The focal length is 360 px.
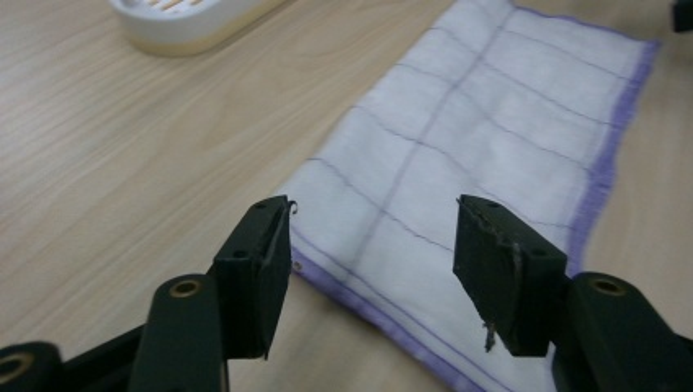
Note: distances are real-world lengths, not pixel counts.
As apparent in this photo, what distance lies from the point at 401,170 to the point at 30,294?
0.165 m

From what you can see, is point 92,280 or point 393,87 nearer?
point 92,280

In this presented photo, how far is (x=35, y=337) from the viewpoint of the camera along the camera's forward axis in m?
0.127

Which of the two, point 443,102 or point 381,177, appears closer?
point 381,177

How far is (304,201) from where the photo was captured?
0.168m

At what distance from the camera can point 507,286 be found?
0.074m

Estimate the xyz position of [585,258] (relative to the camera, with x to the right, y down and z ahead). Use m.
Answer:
(0.113, 0.030, 0.167)

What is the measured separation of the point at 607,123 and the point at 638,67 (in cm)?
7.4

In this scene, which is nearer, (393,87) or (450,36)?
(393,87)

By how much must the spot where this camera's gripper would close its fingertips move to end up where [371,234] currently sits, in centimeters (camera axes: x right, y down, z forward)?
(0.2, 1.0, 4.9)

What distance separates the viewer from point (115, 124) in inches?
7.17

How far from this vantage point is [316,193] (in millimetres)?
172

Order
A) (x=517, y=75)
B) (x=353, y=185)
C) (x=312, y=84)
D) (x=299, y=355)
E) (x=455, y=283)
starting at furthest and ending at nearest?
(x=517, y=75), (x=312, y=84), (x=353, y=185), (x=455, y=283), (x=299, y=355)

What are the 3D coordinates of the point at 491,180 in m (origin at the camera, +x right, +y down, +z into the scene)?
(0.076, -0.008, 0.186)

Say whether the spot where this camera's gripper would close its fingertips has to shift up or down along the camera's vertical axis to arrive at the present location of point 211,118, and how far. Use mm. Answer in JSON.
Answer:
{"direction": "up", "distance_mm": 49}

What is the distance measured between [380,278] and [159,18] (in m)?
0.182

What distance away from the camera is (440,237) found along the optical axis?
165 millimetres

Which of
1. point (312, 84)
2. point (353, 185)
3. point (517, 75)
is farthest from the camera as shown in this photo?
point (517, 75)

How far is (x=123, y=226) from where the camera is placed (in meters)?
0.153

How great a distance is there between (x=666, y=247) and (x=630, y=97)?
0.113 m

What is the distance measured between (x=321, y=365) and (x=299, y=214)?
6.5cm

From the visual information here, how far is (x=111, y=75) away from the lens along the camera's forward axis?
200 mm

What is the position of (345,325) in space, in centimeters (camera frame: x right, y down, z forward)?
(0.0, 5.1, 14.0)

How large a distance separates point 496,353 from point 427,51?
186mm

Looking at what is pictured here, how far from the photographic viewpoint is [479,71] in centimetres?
23.3

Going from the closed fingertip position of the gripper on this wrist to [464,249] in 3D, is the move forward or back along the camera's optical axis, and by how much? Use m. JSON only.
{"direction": "back", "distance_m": 0.019}

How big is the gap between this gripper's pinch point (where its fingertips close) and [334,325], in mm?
53
